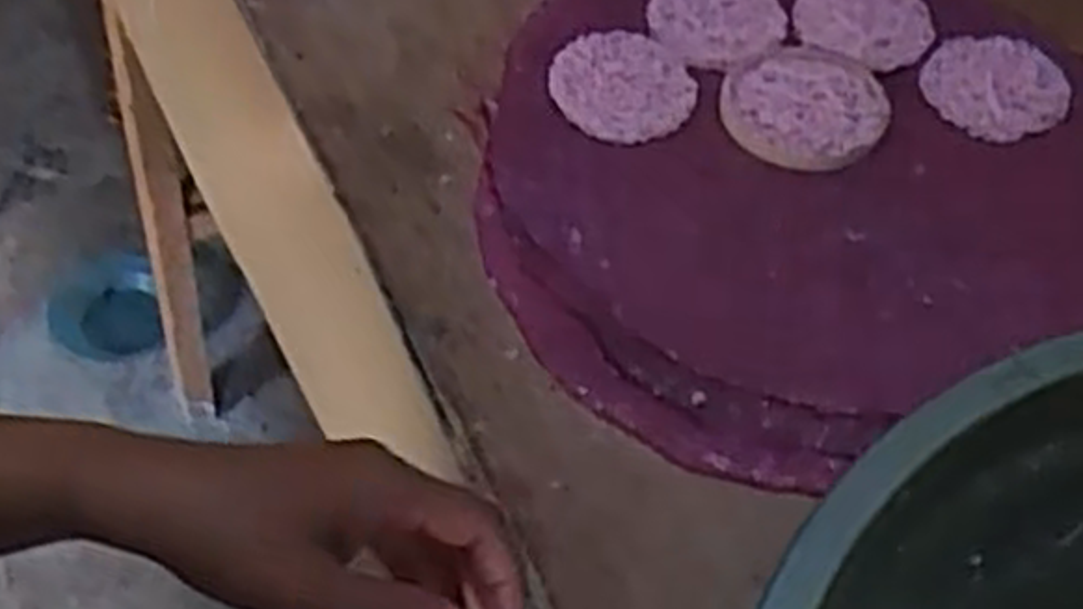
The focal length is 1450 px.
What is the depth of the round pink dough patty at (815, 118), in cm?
77.0
